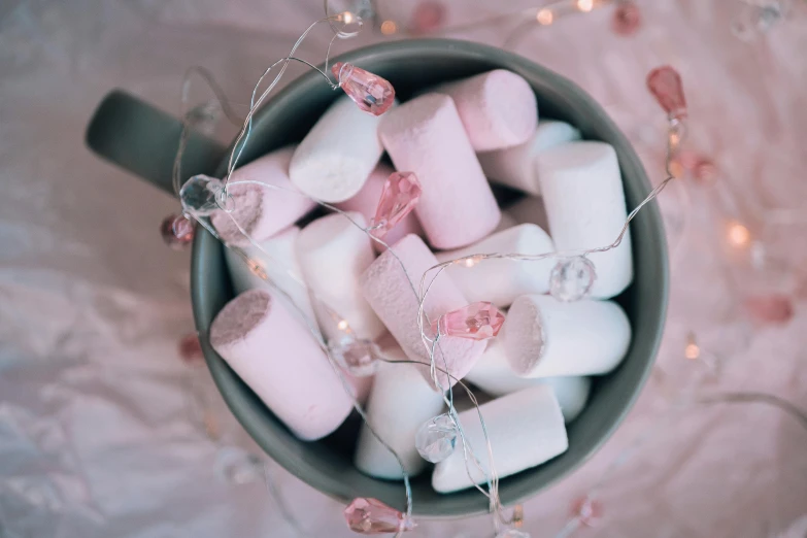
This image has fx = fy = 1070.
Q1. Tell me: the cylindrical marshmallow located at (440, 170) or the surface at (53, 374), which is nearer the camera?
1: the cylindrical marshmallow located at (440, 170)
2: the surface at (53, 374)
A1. 1

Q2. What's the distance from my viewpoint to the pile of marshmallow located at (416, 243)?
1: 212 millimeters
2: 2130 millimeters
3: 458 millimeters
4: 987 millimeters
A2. 1

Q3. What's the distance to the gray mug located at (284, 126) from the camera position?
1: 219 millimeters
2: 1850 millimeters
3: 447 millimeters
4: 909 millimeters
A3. 1

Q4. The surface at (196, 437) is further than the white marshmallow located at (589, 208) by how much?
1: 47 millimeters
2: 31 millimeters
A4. 1

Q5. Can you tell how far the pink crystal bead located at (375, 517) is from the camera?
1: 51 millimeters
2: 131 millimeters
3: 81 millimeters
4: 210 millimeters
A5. 4

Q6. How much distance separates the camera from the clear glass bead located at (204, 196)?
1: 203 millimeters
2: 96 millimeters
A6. 1

